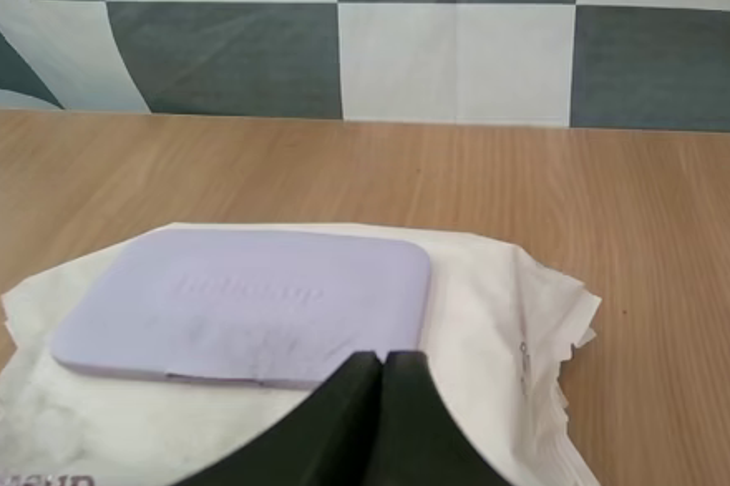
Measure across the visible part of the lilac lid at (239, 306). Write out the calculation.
True size ≈ 10.9 cm
Endpoints: (83, 297), (424, 317)
Apparent size = √((424 − 83)² + (317 − 297)²) = 342 px
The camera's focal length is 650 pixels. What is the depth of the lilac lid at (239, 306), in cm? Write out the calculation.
Distance from the camera = focal length × true size / apparent size = 650 × 10.9 / 342 = 20.7 cm
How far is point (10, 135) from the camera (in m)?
0.44
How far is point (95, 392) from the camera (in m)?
0.18
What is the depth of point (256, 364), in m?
0.18
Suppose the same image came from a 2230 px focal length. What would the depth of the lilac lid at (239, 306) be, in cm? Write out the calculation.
Distance from the camera = focal length × true size / apparent size = 2230 × 10.9 / 342 = 71.1 cm
